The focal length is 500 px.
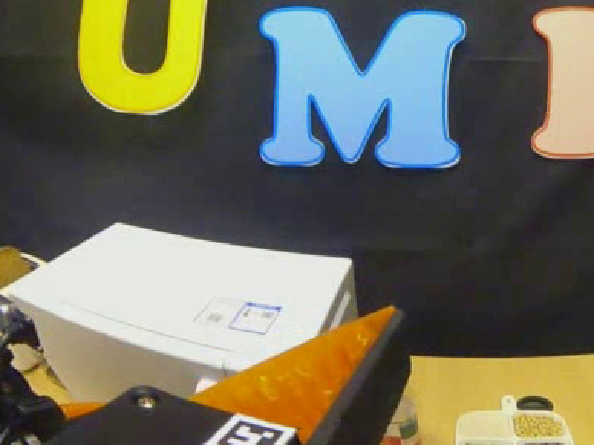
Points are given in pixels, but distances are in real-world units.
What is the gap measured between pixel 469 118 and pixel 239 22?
0.436m

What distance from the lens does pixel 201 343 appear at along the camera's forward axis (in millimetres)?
525

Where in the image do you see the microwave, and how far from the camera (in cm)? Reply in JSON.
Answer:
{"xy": [187, 308], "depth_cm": 58.8}

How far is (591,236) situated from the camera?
721mm

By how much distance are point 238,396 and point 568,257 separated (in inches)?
30.93

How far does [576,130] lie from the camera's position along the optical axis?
0.678m

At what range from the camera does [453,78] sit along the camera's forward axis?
709 mm

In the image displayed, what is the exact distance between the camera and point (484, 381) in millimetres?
713

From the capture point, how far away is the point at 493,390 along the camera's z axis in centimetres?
68.7

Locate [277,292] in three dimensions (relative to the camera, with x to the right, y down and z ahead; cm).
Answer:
(-2.9, 9.8, 61.0)

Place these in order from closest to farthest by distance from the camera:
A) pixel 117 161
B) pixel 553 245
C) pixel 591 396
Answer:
pixel 591 396, pixel 553 245, pixel 117 161

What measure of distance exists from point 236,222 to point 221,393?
76.2 centimetres

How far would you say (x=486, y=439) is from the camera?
58.4 cm

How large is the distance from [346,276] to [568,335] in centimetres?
46.6

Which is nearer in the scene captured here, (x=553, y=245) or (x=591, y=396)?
(x=591, y=396)

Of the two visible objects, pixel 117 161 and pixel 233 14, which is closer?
pixel 233 14

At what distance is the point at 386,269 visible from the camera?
0.831 m

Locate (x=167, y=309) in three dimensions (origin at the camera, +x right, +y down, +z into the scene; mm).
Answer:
(-170, 125, 587)
